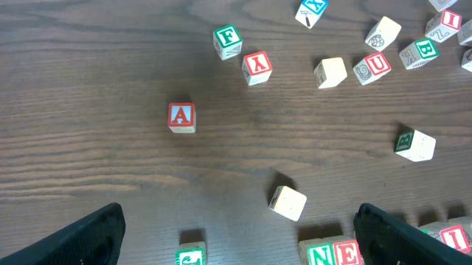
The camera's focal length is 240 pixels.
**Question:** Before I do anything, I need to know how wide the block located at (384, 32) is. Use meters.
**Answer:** 0.035

